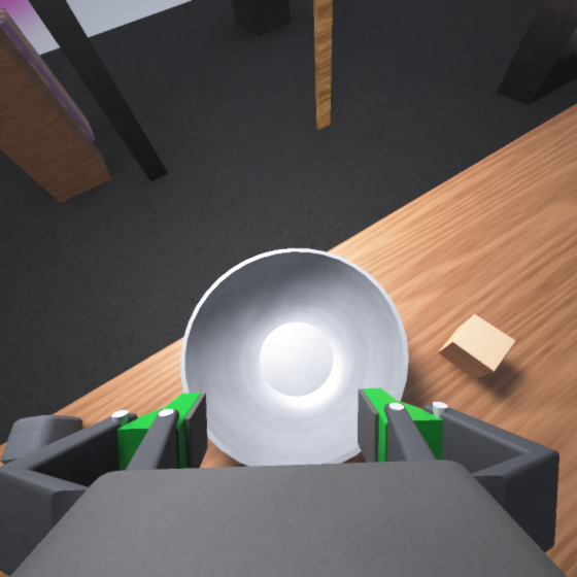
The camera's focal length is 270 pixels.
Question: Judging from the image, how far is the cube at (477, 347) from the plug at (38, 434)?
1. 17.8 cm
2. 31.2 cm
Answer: 2

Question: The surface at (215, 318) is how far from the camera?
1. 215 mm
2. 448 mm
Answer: 1

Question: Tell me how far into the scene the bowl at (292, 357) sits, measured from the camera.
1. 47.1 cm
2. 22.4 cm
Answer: 2

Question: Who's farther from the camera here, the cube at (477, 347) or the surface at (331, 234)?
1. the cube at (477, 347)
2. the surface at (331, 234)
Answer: 2

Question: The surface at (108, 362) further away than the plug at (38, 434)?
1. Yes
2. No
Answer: 1

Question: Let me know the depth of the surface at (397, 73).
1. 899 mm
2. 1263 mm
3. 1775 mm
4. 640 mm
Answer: 3

